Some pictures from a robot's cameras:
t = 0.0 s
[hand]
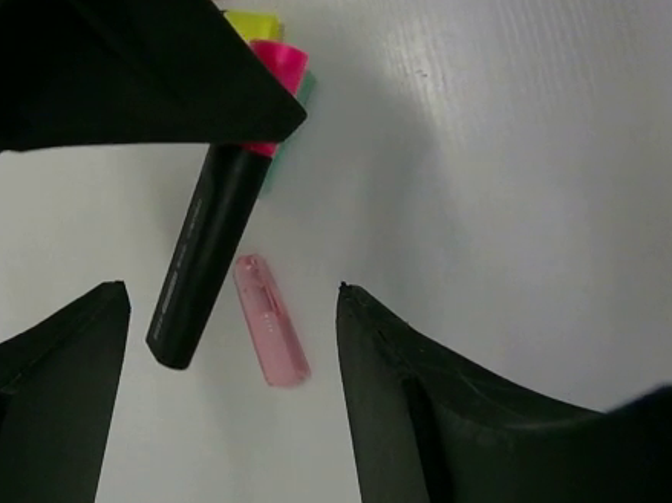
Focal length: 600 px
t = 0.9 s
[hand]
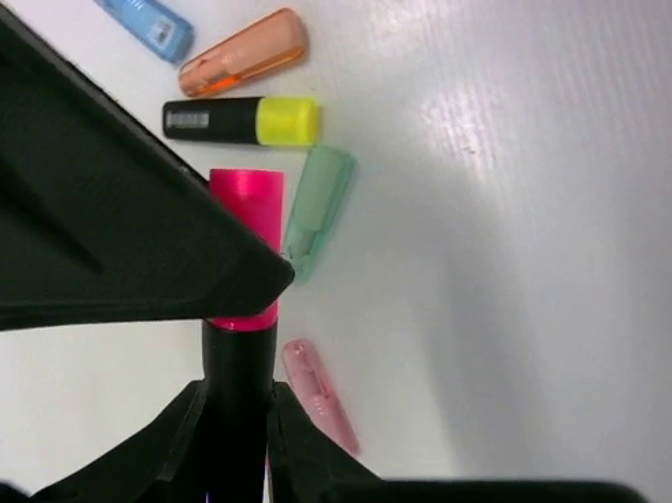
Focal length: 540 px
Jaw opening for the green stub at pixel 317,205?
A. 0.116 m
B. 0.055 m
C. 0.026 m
C.
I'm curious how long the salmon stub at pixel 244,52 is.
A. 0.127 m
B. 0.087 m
B.
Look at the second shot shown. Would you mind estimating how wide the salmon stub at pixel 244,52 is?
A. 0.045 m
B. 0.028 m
B.
